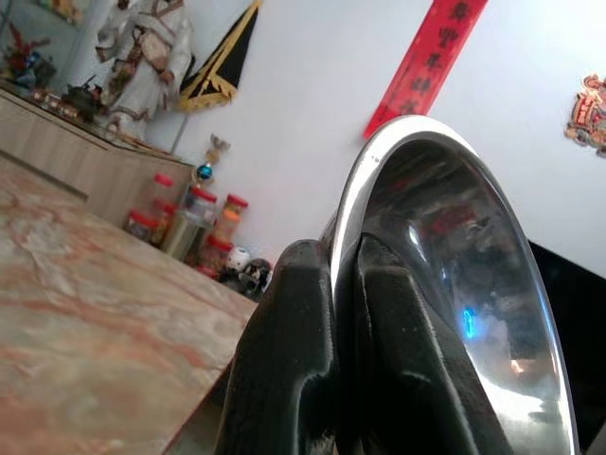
<question>depth from camera for pixel (493, 267)
Measure in centimeters.</question>
<answer>20.9</answer>
<question>depth from camera for pixel (55, 151)
Measure in centimeters.</question>
<answer>110.4</answer>
<question>depth from camera for pixel (525, 321)
Measure in centimeters.</question>
<answer>20.7</answer>
<question>depth from camera for pixel (50, 197)
Measure in centimeters.</question>
<answer>98.0</answer>
